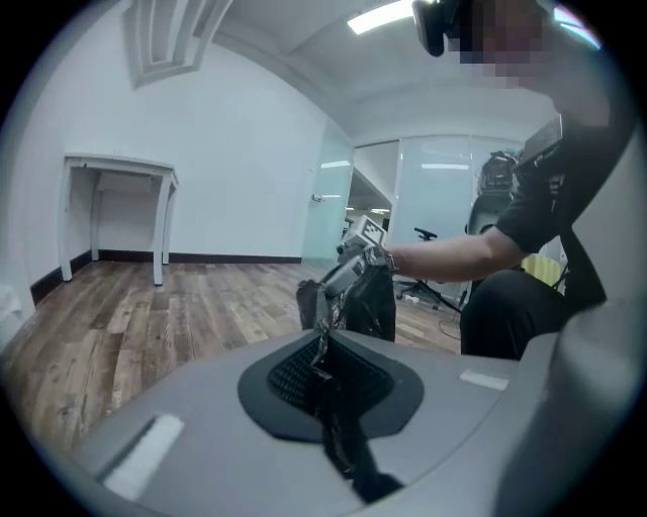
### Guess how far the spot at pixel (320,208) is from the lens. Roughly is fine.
237cm

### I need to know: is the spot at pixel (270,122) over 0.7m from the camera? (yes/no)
yes

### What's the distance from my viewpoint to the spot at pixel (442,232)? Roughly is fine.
172cm

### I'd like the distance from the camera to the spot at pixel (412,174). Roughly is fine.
193cm

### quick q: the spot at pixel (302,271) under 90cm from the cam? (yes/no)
no

